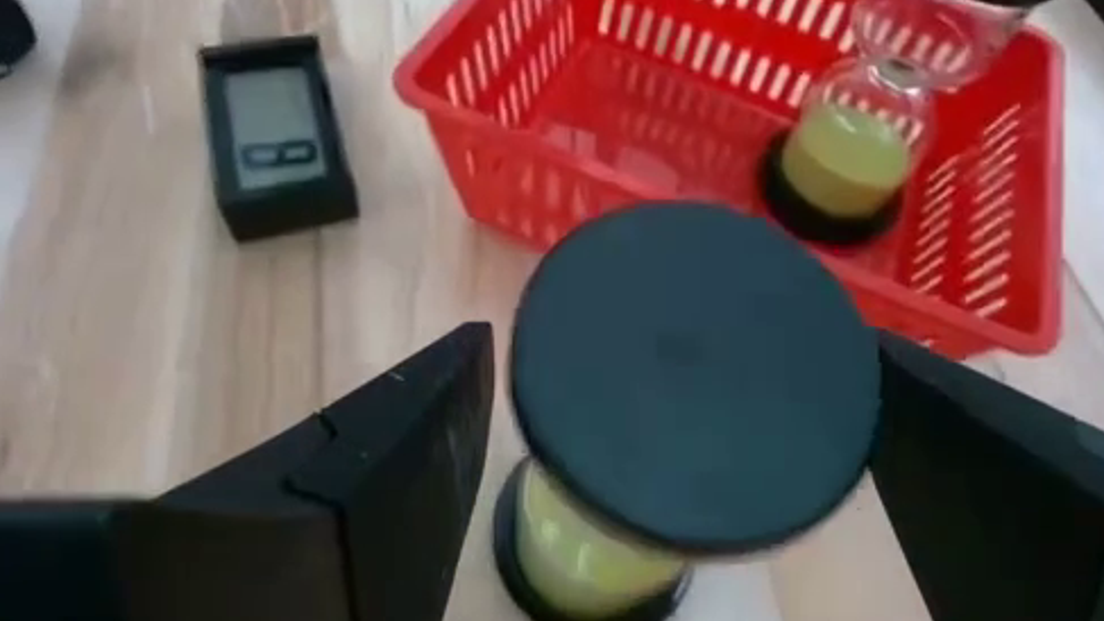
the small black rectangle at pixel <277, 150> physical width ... 1.3 inches
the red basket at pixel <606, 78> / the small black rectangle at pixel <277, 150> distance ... 4.3 inches
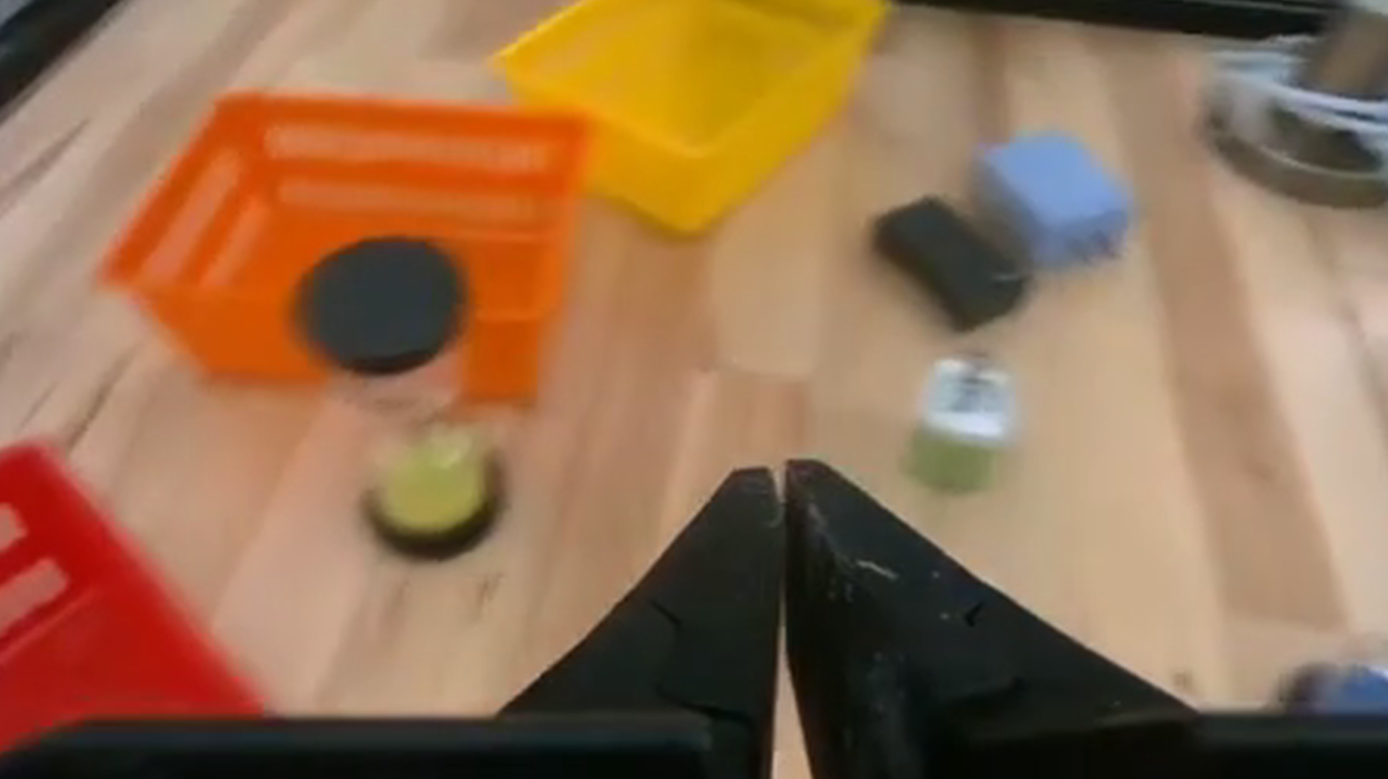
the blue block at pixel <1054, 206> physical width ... 2.5 inches
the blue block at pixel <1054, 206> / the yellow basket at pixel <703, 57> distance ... 8.0 inches
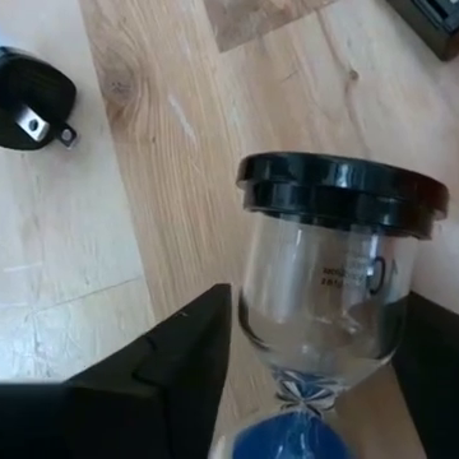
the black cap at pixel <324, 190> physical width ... 0.5 inches
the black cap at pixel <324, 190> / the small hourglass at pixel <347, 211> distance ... 0.2 inches
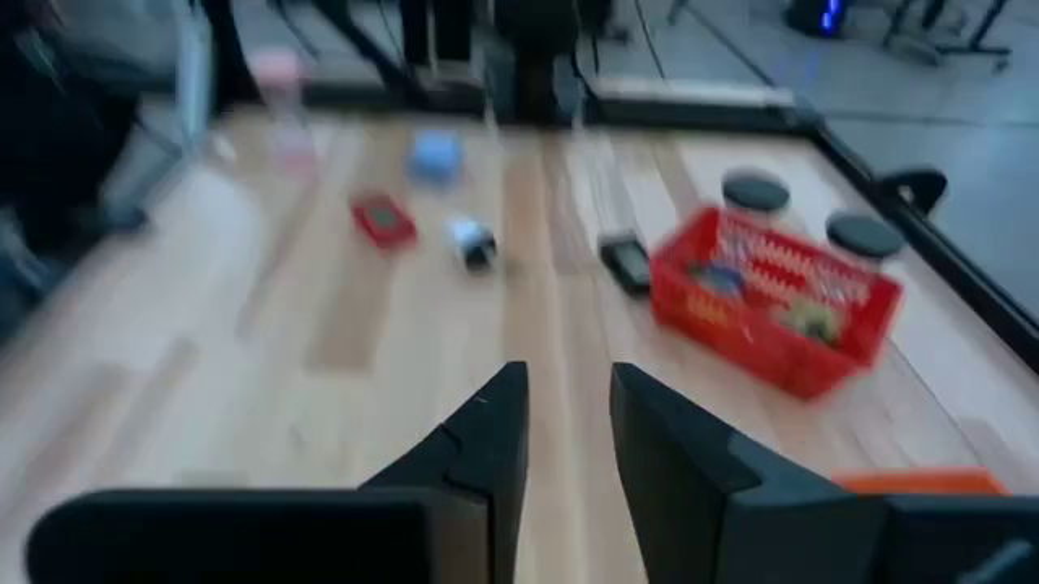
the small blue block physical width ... 1.8 inches
